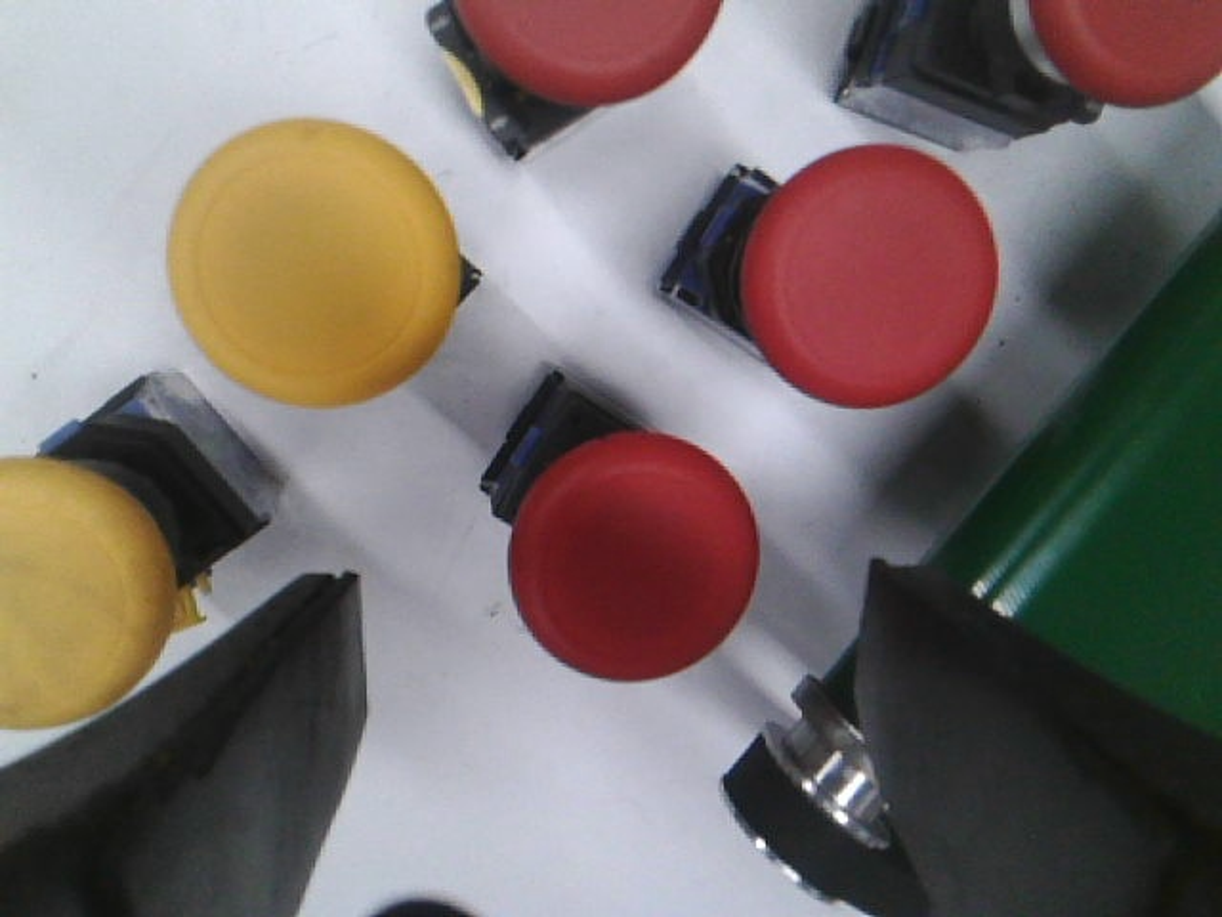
Need depth of the red button at (634,549) from the camera. Answer in inches. Return JSON. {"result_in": 5.5}
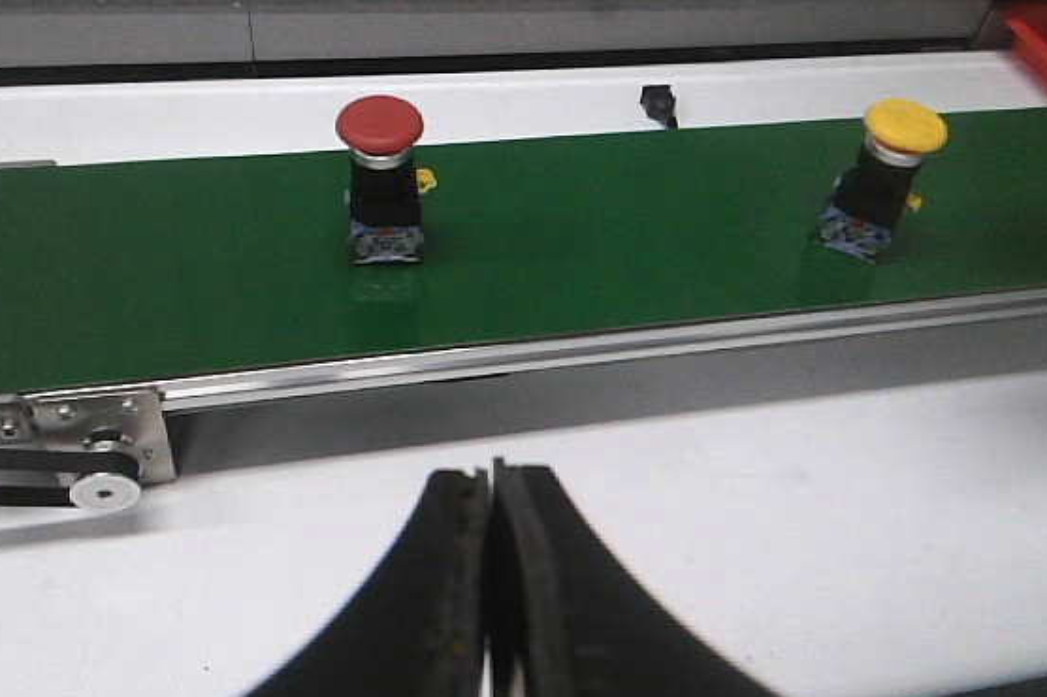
Need depth of the green conveyor belt from the camera. Answer in inches. Return JSON. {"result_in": 16.6}
